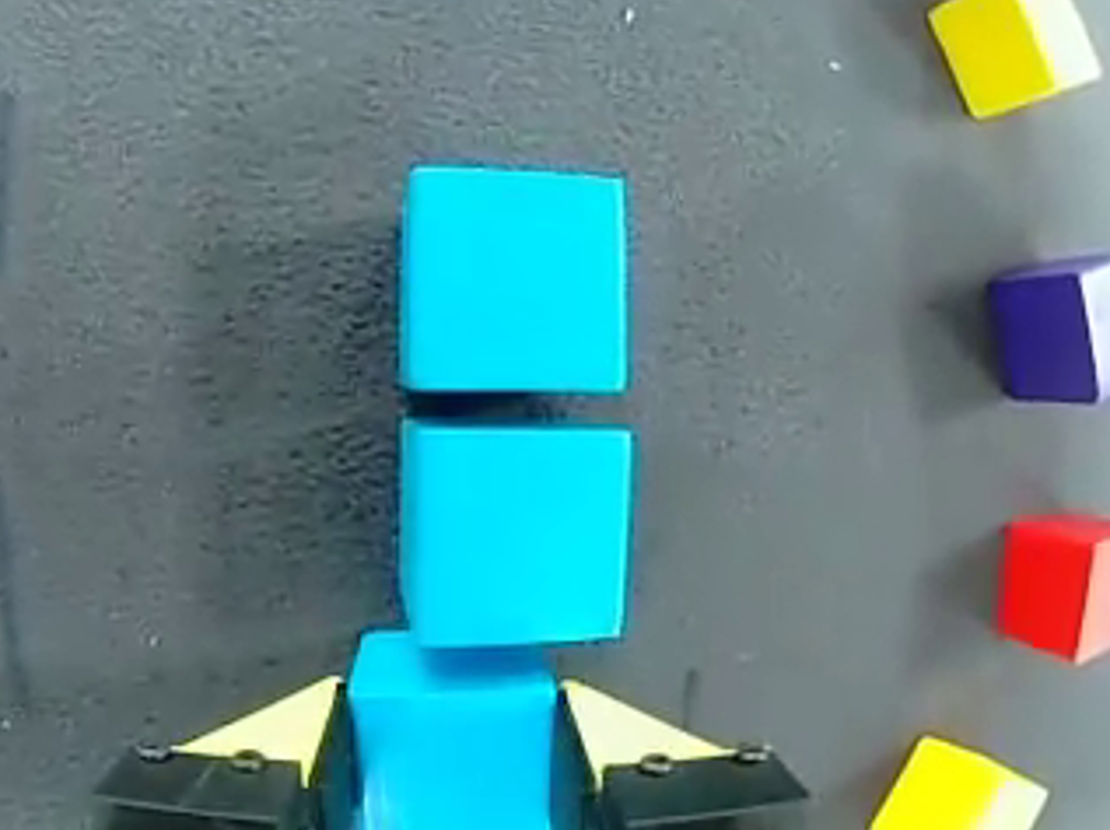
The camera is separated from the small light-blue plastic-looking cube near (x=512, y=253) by 96 millimeters.
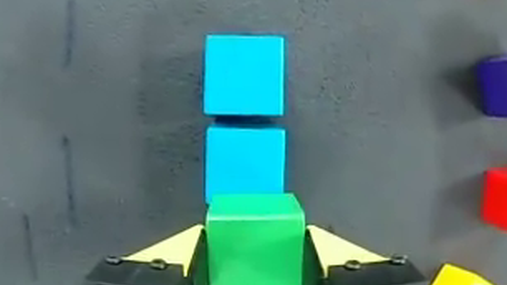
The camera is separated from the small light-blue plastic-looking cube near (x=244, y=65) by 130 millimeters.
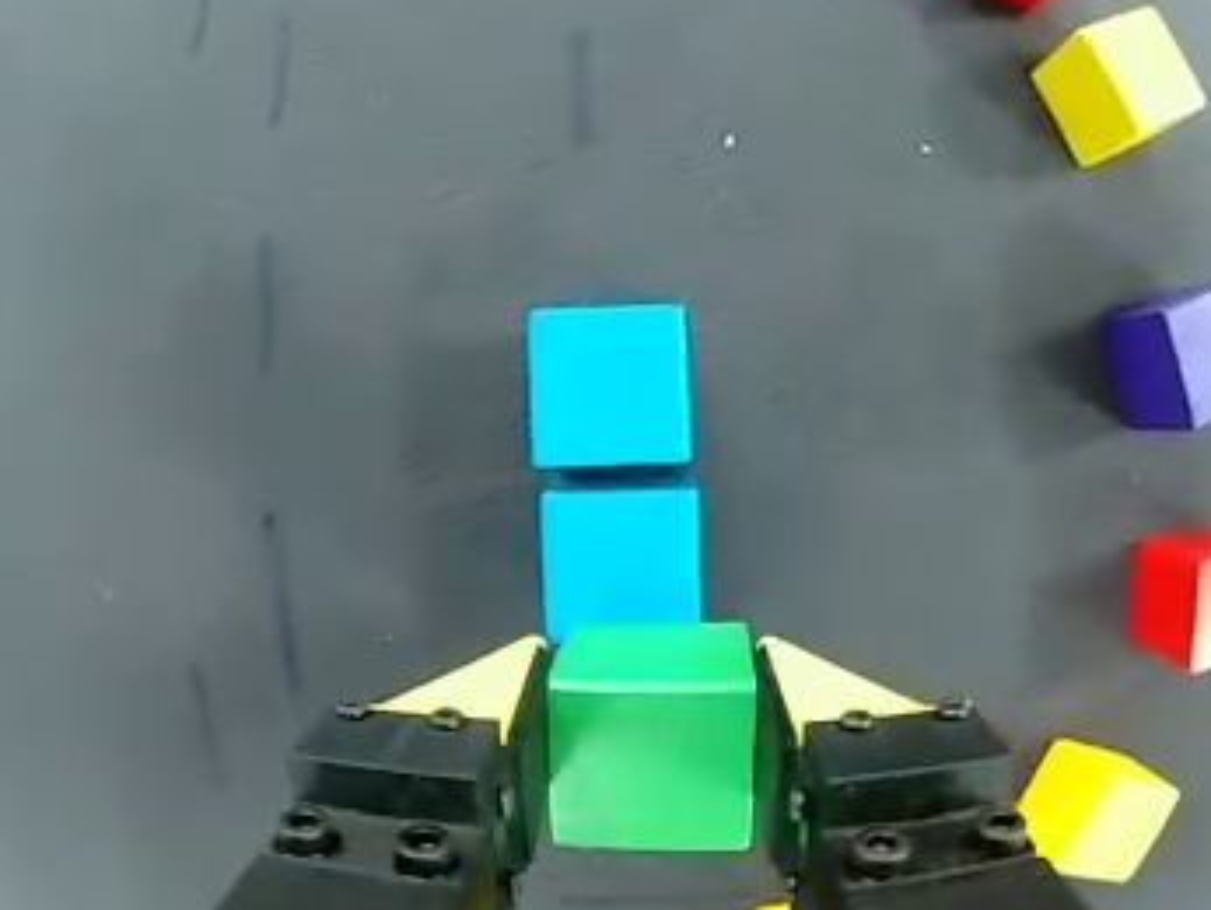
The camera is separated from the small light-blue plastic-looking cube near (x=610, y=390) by 138 millimeters.
